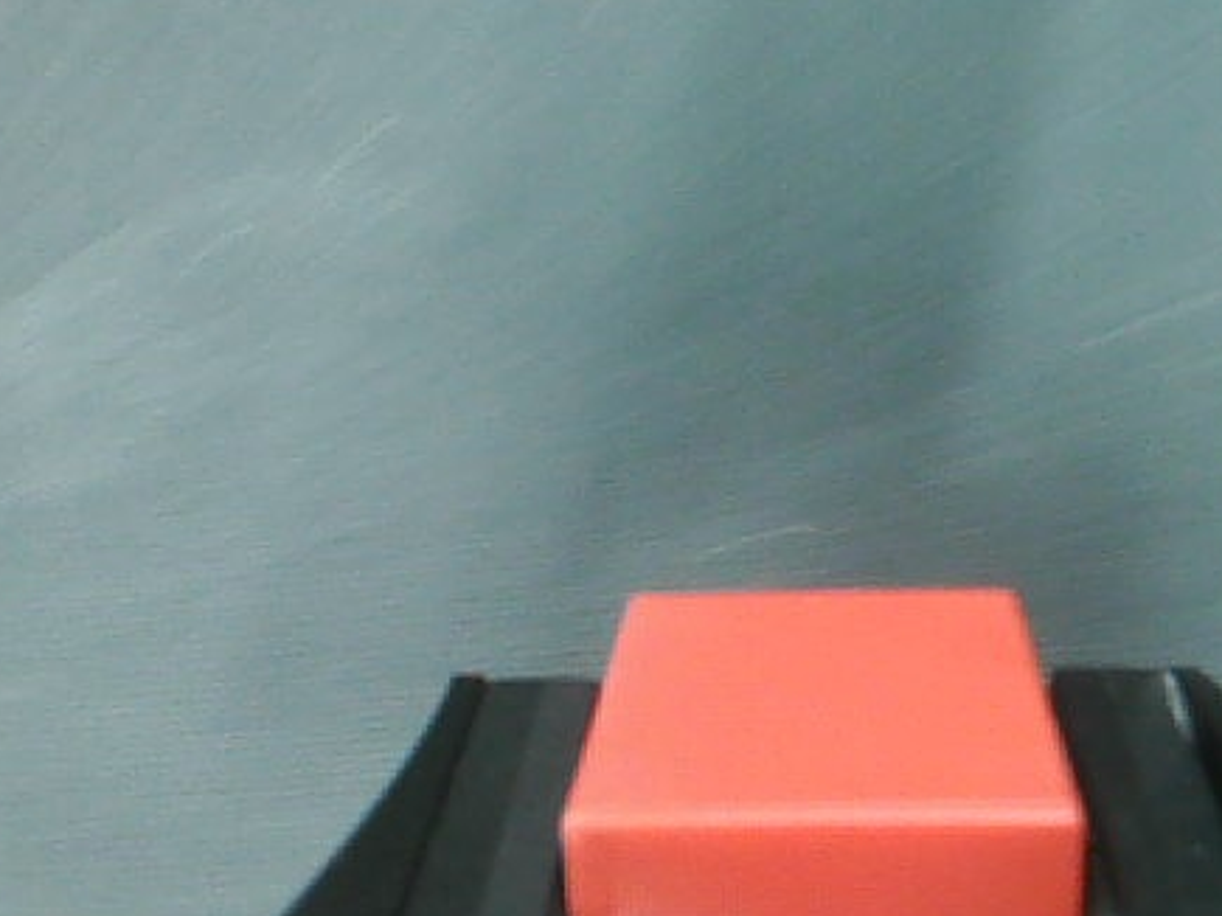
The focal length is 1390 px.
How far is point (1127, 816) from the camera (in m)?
0.10
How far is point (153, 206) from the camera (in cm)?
20.7
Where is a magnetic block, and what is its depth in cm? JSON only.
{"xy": [824, 813], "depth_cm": 8.5}
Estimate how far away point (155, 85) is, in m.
0.21
